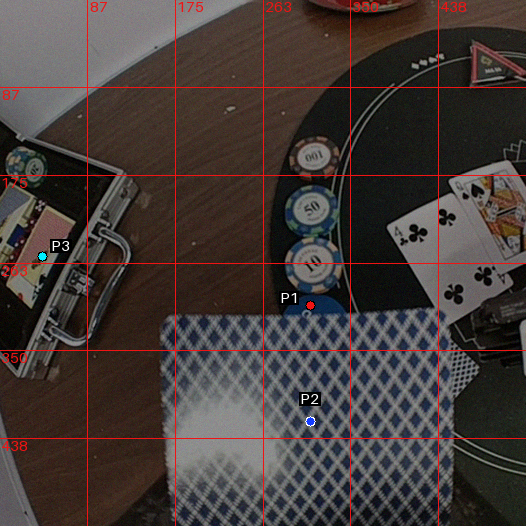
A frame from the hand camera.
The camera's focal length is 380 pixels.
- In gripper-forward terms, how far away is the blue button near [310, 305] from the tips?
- 167 mm
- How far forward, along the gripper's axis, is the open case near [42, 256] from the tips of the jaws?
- 207 mm
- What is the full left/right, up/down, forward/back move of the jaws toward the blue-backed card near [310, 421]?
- Left 1 mm; up 32 mm; back 10 mm
